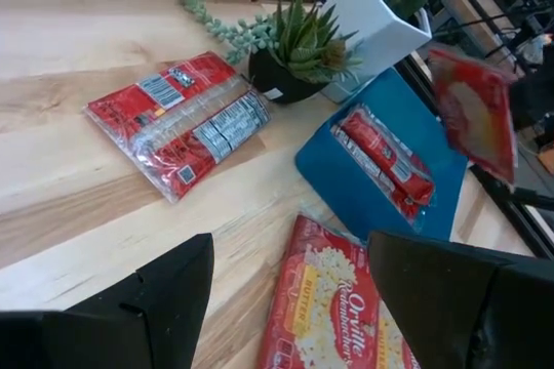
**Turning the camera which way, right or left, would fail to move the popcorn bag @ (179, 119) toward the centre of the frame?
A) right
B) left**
A)

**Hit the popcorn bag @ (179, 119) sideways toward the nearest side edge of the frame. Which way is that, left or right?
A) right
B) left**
B)

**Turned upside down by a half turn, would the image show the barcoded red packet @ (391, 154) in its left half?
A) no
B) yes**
B)

